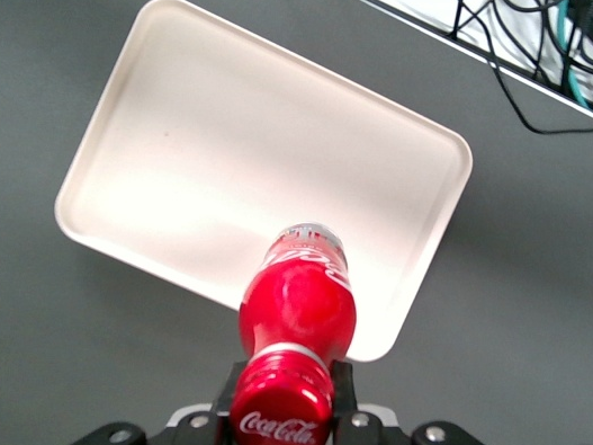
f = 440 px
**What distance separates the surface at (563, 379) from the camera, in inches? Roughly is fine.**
19 inches

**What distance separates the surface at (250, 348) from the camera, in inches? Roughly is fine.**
6 inches

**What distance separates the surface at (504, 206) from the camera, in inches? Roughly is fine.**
19 inches

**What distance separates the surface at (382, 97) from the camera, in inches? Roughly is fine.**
19 inches

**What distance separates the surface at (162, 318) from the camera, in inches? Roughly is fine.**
18 inches

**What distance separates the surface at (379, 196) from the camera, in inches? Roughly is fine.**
19 inches

